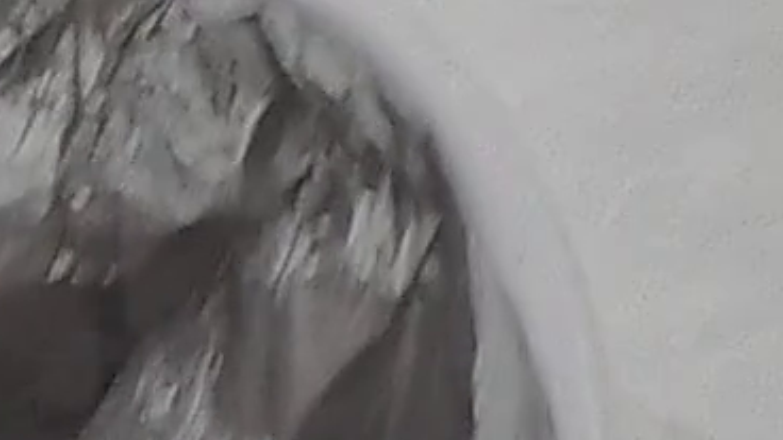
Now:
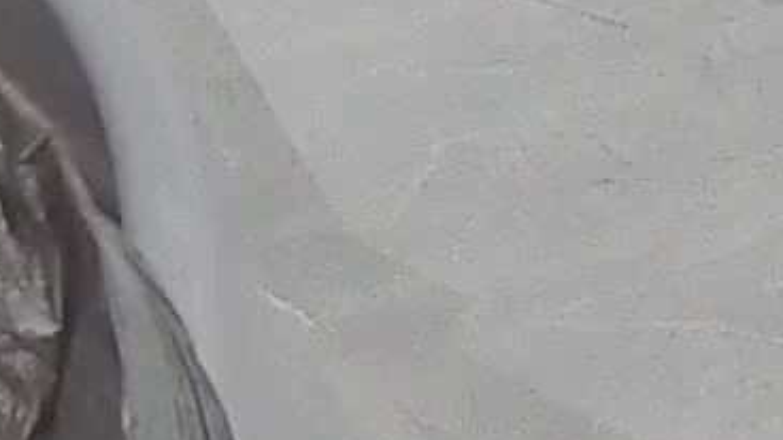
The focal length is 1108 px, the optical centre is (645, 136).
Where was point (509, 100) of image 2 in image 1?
[690, 139]
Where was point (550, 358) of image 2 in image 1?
[746, 389]
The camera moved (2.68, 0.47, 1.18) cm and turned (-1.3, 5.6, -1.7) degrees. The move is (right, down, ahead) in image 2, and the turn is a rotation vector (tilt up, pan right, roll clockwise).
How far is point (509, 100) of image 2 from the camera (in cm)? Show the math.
In image 1: (690, 139)
Lens distortion: small
Corrected for the turn = (690, 139) rotated by (1.3, -5.6, 1.7) degrees = (582, 114)
Disparity in x = 582 - 509 = 73 px
Pixels from centre = 582 - 645 = -63 px
Depth = (focal length × move right - pixels from centre × move ahead) / disparity = (1108 × 2.68 - (-63) × 1.18) / 73 = (2969.44 - (-74.34)) / 73 = 3043.78 / 73 = 41.7 cm
